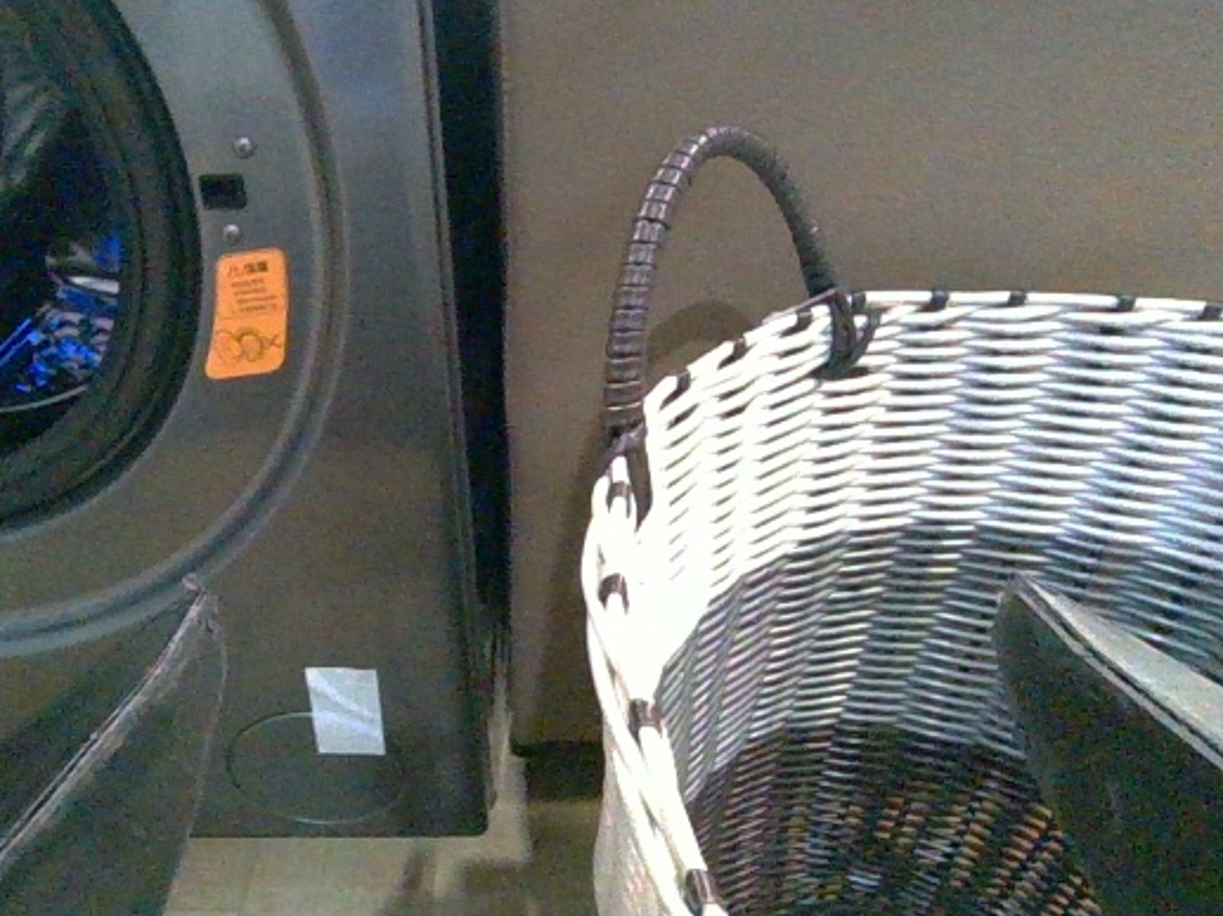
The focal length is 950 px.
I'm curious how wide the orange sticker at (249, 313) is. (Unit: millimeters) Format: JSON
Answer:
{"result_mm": 33}
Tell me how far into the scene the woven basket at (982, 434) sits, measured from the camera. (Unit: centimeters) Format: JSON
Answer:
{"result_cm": 40.6}
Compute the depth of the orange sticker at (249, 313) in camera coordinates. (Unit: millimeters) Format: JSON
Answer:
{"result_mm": 417}
